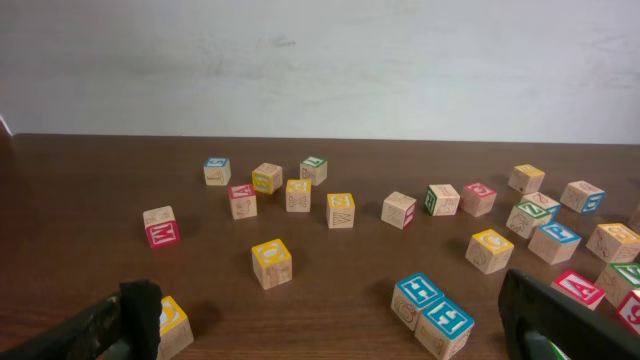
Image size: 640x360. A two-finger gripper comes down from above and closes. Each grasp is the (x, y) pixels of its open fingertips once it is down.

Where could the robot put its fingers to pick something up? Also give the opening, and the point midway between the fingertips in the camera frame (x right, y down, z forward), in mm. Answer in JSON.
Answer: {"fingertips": [[318, 217], [360, 215]], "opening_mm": 52, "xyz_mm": [24, 43, 406]}

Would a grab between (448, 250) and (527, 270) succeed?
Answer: Yes

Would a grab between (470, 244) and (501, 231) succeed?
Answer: No

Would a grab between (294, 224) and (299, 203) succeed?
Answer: No

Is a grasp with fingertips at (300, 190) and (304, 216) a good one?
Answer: Yes

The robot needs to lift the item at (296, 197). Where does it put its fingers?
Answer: [[278, 201], [318, 200]]

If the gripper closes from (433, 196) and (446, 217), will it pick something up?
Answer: Yes

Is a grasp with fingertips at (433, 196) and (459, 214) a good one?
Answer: Yes

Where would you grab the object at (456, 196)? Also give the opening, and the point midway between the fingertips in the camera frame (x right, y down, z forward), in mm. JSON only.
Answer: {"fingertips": [[415, 191], [465, 223]], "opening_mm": 84, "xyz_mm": [157, 33, 430]}

